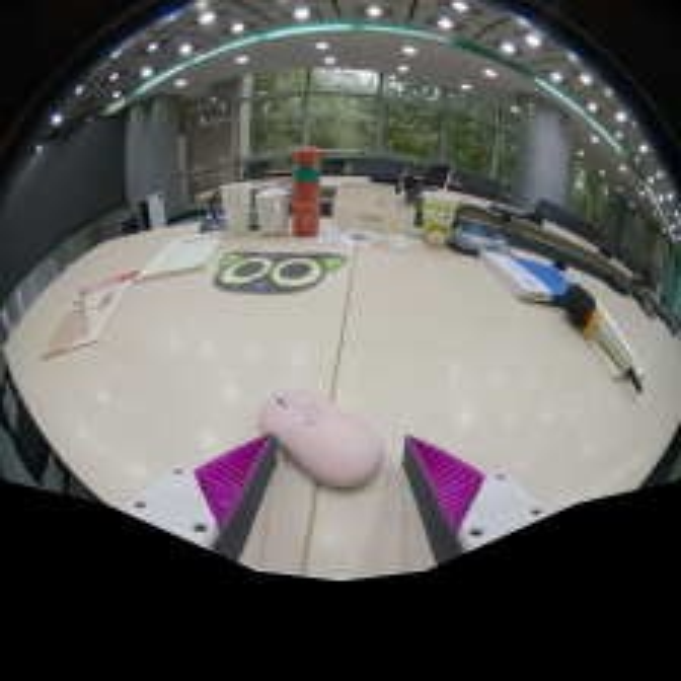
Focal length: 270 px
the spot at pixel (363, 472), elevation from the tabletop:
2.1 centimetres
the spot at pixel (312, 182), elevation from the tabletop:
13.2 centimetres
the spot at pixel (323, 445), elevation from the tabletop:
2.6 centimetres
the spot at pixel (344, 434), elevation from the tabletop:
2.7 centimetres
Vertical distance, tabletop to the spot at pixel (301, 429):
2.5 centimetres
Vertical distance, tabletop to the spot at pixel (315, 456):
2.2 centimetres
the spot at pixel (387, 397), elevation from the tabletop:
0.0 centimetres
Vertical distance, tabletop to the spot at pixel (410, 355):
0.0 centimetres
